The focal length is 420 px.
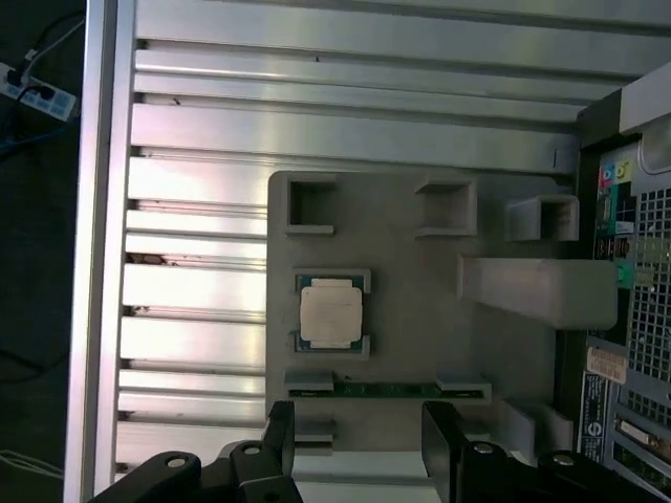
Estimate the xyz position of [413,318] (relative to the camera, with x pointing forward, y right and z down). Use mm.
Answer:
(308, 59, 45)

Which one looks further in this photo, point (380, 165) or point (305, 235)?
point (380, 165)

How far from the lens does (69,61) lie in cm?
110.4

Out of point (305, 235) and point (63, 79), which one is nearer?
point (305, 235)

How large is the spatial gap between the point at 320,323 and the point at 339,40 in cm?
21.0

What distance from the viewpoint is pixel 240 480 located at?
0.306 ft

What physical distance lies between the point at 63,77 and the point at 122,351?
112.4 cm

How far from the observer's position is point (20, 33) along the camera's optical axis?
1.10 meters

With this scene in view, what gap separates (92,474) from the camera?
31.0cm

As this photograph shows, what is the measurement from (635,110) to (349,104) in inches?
7.21

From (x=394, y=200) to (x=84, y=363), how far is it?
0.851ft

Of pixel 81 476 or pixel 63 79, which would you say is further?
pixel 63 79

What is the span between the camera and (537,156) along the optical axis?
1.032ft

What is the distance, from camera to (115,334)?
30.7 cm

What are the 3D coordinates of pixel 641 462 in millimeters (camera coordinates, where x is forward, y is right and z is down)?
(260, 194, 130)

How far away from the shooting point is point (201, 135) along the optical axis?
0.31 metres

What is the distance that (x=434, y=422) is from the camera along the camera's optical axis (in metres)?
0.14

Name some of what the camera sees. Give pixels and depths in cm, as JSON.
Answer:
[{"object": "long thin green memory stick", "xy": [383, 389], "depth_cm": 29.8}, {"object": "ribbed aluminium table", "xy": [200, 284], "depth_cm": 30.9}, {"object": "matte grey moulded plastic holder", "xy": [419, 304], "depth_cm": 30.8}]
